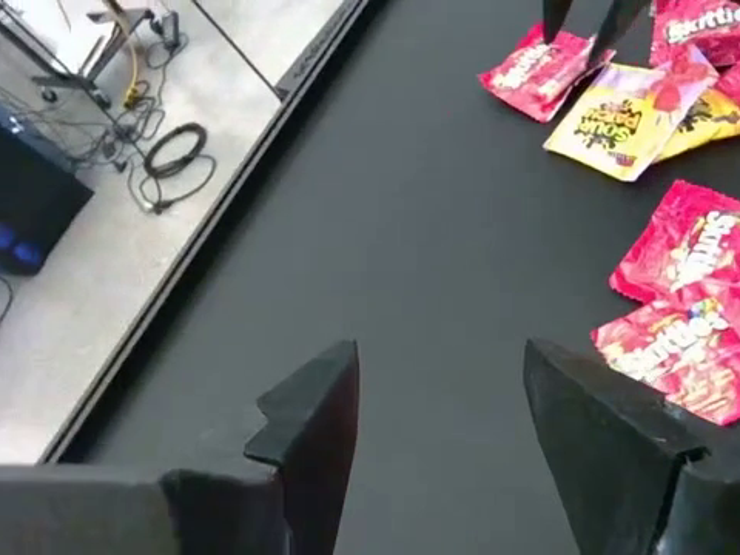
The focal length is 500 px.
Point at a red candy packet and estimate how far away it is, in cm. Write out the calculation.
Position in the image: (702, 344)
Edge pixels: (671, 295), (733, 419)
Size in pixels = sqrt((733 - 671)^2 + (419 - 295)^2) = 139 px
Real size: about 6.9 cm
Distance = focal length * real size / size in pixels = 500 * 6.9 / 139 = 24.8 cm
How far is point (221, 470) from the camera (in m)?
0.057
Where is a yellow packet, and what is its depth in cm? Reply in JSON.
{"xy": [719, 121], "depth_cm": 31.3}
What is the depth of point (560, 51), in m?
0.389
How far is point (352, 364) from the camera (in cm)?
9.3
